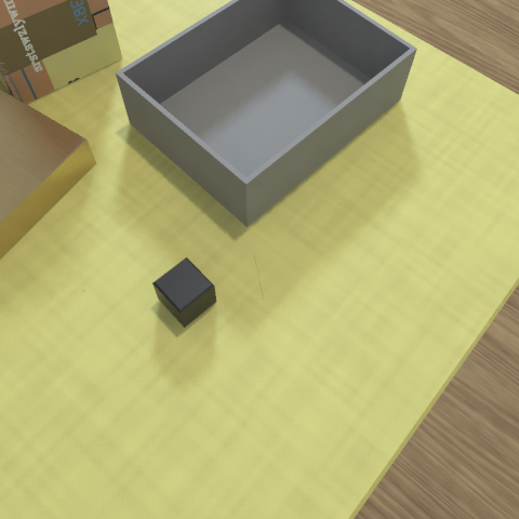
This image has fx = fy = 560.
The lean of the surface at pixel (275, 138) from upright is 90 deg.
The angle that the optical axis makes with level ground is 62 deg.
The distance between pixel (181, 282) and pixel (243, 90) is 140 mm.
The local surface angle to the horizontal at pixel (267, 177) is 90 deg.
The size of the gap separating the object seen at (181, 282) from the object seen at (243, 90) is 40 mm.
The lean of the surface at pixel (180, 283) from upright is 90 deg.
